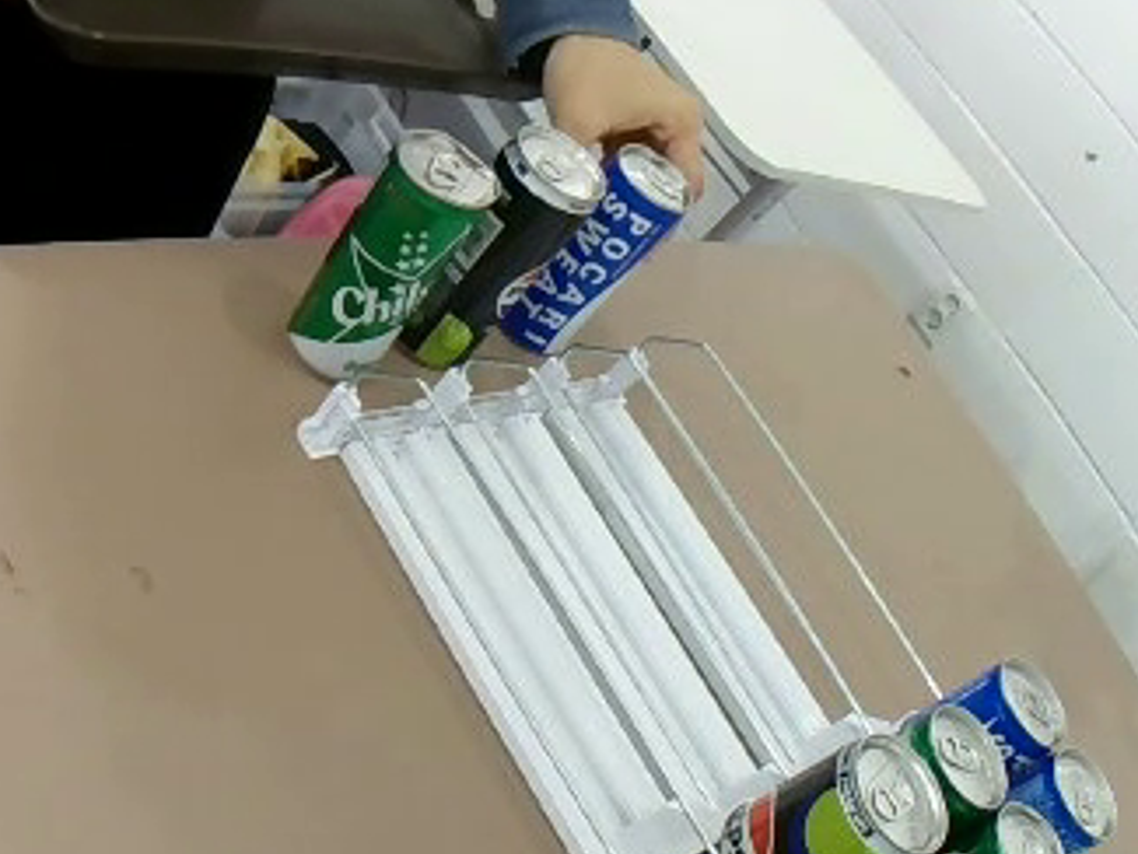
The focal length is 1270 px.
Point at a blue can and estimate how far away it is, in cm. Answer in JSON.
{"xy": [1013, 698], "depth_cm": 59.8}
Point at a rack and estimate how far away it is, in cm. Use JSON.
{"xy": [632, 673], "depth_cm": 64.1}
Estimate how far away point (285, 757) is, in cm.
50.0
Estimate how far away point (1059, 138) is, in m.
1.903
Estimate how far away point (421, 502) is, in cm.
61.2
